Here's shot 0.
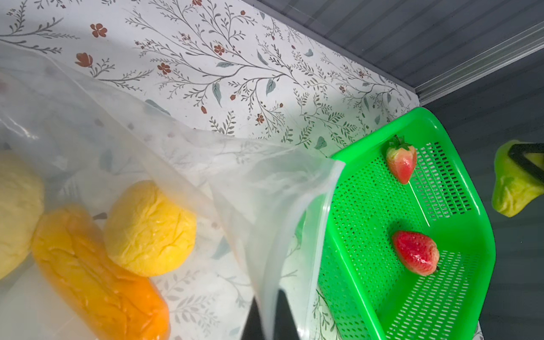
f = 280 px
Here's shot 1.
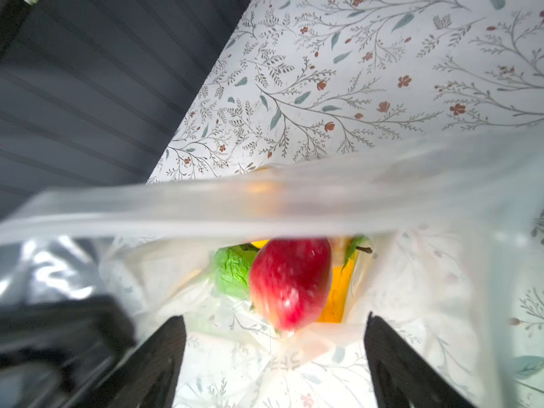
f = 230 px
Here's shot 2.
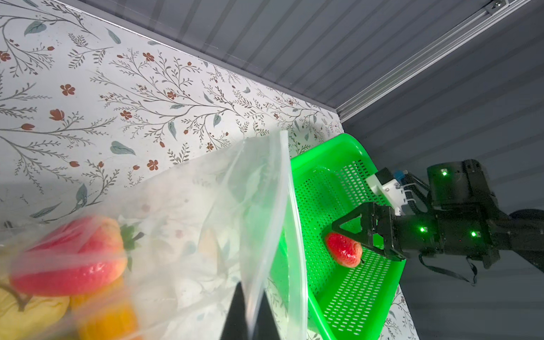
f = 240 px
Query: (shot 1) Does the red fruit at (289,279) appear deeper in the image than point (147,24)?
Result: No.
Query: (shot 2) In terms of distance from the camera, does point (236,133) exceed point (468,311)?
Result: No.
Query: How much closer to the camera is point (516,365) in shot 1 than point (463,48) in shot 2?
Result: 17.7 inches.
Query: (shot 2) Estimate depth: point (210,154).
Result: 15.6 inches.
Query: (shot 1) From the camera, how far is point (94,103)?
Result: 17.3 inches.
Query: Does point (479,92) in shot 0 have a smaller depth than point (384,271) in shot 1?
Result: No.
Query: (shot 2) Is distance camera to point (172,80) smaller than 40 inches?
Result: Yes.
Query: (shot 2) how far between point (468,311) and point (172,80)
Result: 31.3 inches.
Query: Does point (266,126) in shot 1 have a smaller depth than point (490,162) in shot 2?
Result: Yes.
